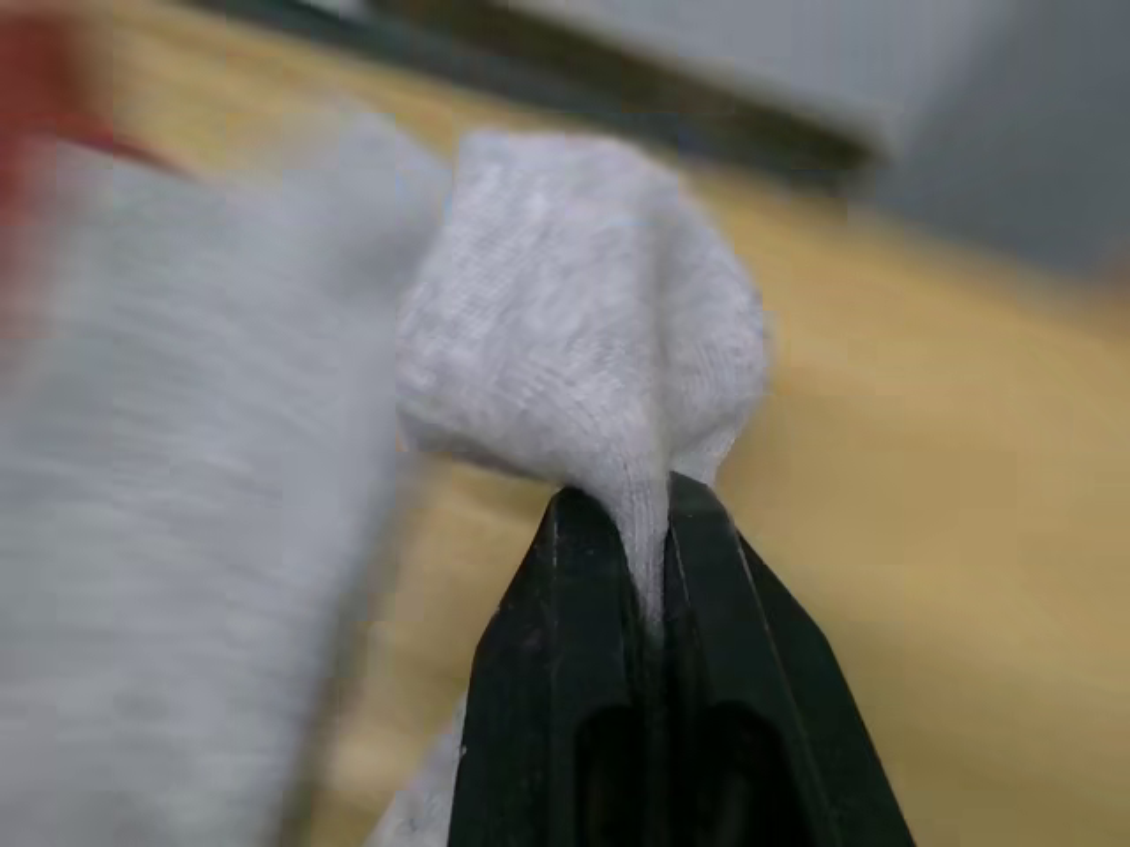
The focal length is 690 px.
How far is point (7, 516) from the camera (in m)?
0.109
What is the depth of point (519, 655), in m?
0.065
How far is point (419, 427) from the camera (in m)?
0.091
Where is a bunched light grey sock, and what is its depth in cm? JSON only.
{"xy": [583, 353], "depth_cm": 8.1}
